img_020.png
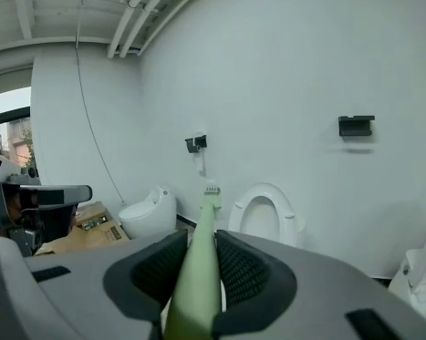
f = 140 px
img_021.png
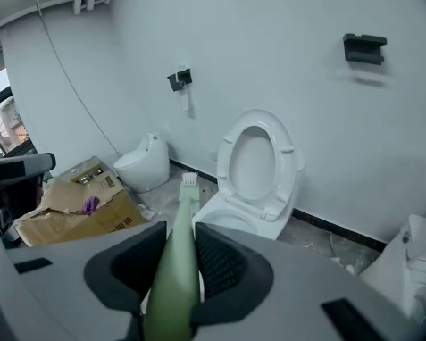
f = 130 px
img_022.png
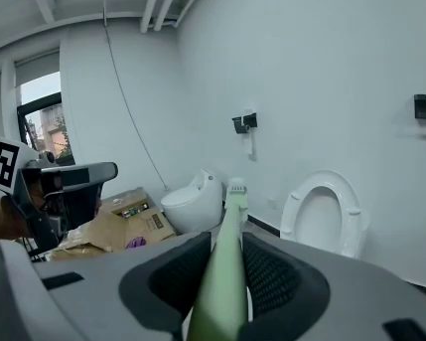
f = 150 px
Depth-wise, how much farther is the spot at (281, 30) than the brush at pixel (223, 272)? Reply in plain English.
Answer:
The offset in depth of the spot at (281, 30) relative to the brush at pixel (223, 272) is 539 mm.
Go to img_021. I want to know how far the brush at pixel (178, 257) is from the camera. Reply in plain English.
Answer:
The camera sees the brush at pixel (178, 257) at a depth of 93 mm.
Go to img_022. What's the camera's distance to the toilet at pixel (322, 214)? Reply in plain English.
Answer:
The estimated depth of the toilet at pixel (322, 214) from the camera is 548 mm.
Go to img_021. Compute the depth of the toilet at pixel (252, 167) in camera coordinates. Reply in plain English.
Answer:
The camera's distance to the toilet at pixel (252, 167) comes out to 637 mm.
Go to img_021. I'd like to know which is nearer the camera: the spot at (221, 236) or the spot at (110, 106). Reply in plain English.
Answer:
Between the spot at (221, 236) and the spot at (110, 106), the one that comes first in depth is the spot at (221, 236).
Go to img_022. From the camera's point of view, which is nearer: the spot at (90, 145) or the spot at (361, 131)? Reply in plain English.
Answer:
Weighing the spot at (90, 145) against the spot at (361, 131) for camera distance, the nearer is the spot at (361, 131).
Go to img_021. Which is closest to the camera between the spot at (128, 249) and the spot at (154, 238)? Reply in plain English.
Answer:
When the spot at (128, 249) and the spot at (154, 238) are compared by distance to the camera, the closer is the spot at (128, 249).
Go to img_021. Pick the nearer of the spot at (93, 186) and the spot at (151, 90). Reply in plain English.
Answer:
Depth-wise, of the spot at (93, 186) and the spot at (151, 90), the nearer is the spot at (93, 186).
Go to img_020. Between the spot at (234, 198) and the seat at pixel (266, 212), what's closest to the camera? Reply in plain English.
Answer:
Of the spot at (234, 198) and the seat at pixel (266, 212), the camera is closer to the seat at pixel (266, 212).
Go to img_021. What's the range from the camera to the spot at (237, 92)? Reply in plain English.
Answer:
The image puts the spot at (237, 92) at a depth of 787 mm.
